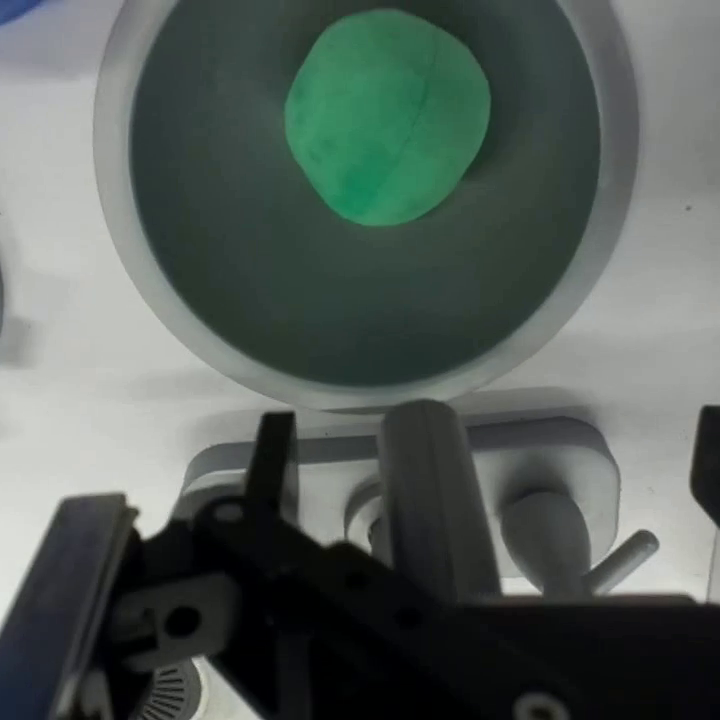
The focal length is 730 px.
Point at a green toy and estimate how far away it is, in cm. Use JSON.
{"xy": [388, 114], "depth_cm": 21.4}
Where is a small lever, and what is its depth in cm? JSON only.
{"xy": [553, 536], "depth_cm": 23.6}
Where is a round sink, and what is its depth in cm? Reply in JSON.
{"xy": [368, 319], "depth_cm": 24.8}
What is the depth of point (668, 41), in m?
0.211
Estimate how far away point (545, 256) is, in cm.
23.5
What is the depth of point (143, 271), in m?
0.240
